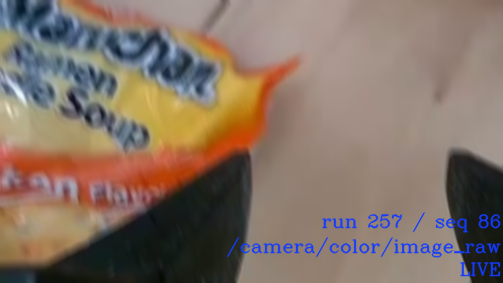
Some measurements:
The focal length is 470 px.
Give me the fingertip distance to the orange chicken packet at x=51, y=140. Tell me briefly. It's 8.4 centimeters.
